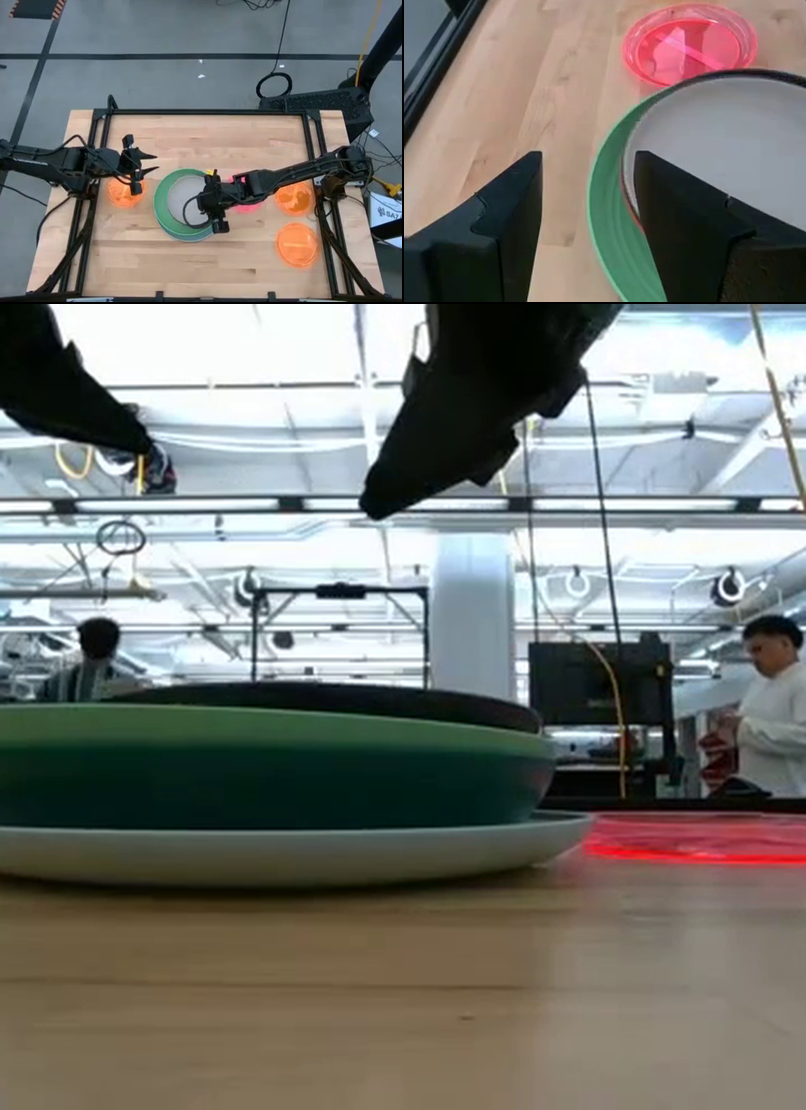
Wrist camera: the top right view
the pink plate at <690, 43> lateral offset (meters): right 0.163
